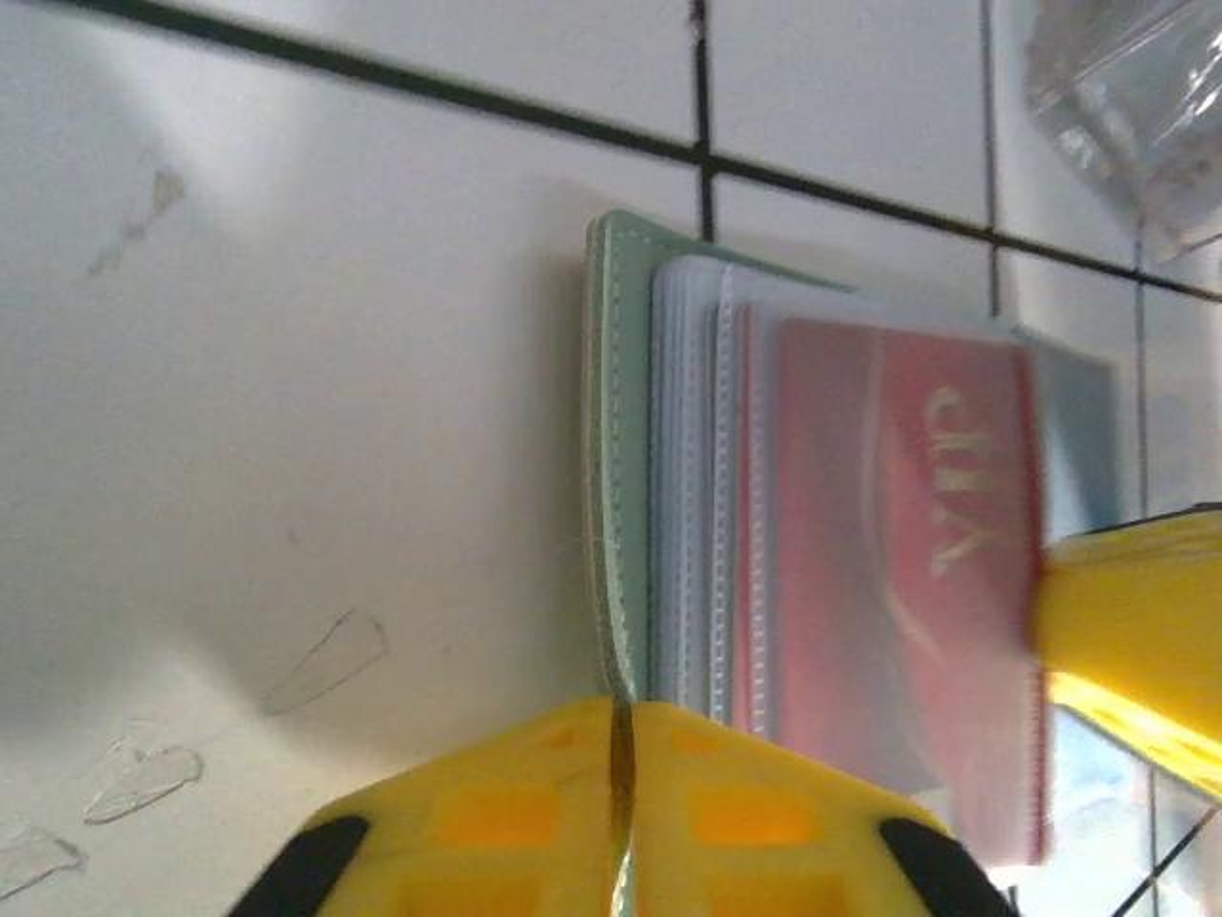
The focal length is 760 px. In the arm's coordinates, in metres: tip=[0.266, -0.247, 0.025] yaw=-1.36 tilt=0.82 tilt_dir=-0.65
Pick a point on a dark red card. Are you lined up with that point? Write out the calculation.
Dark red card: pixel (898, 554)
Where the gripper would land if lowered vertically: (545, 708)
Gap right in the image ≈ 0.044 m
Gap up in the image ≈ 0.021 m
Image right, in the arm's axes = (cos(yaw), sin(yaw)) = (cos(-1.36), sin(-1.36)) = (0.209, -0.978)
Image up, in the arm's axes = (-sin(yaw), cos(yaw)) = (0.978, 0.209)
Move = gap right · image right + gap up · image up = 0.044 · (0.209, -0.978) + 0.021 · (0.978, 0.209) = (0.030, -0.039) m
Target = tip + move = (0.266, -0.247) + (0.030, -0.039) = (0.296, -0.286) m
Length of the move = √(0.030² + (-0.039)²) = 0.049 m
Lined up (within 0.02 m)? 0.049 ≥ 0.02, so no
